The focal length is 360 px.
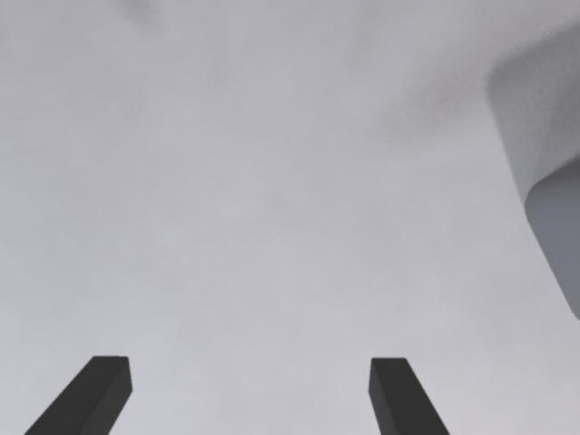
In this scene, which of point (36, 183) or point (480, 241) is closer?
point (36, 183)

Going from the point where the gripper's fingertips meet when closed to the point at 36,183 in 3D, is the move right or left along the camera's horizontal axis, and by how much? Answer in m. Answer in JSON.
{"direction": "left", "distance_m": 0.136}

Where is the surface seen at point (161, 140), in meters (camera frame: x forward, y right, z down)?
(0.212, -0.076, -0.046)

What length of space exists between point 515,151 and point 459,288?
0.096 m

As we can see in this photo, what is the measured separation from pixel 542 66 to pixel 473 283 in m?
0.147

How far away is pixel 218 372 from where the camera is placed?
0.215 meters

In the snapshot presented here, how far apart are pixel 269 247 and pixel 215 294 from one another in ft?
0.141

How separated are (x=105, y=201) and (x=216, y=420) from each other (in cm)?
14.6

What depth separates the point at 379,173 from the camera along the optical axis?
0.223 metres

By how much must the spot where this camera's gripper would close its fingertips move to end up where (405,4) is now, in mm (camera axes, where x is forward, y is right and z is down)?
(128, 83, -177)

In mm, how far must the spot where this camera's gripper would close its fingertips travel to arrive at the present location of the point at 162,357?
140

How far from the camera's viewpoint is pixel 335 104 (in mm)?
221

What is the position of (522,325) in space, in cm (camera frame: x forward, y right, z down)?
(23.1, 15.1, 7.0)

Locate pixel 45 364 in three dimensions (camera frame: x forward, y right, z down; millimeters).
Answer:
(207, -142, 86)

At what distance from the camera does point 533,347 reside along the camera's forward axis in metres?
0.232

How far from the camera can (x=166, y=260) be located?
0.213m

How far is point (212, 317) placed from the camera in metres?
0.215

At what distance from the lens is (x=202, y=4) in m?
0.214

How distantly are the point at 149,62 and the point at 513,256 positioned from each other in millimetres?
257

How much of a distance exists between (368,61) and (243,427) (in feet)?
0.780

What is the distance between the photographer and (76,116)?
0.684ft

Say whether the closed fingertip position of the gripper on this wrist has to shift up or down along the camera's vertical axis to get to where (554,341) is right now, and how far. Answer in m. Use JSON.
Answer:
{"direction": "down", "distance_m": 0.038}

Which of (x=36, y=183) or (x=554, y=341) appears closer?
(x=36, y=183)

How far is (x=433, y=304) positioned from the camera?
8.90 inches
